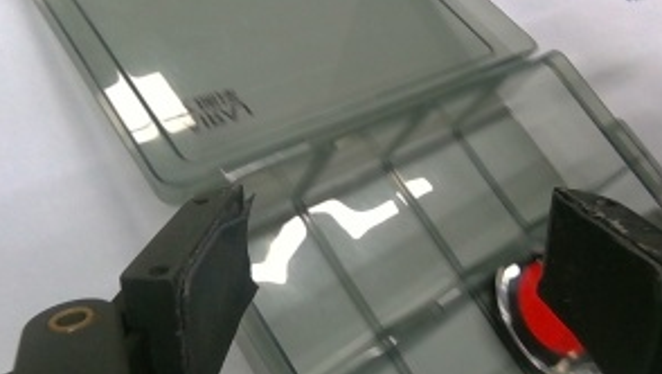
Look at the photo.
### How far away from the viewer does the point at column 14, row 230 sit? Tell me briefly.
About 6.2 in.

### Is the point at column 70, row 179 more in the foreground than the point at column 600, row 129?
yes

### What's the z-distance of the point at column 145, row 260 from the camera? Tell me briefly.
That's 2.7 in.

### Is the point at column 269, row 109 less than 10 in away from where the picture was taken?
yes

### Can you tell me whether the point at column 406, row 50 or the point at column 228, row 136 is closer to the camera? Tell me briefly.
It looks like the point at column 228, row 136 is nearer.

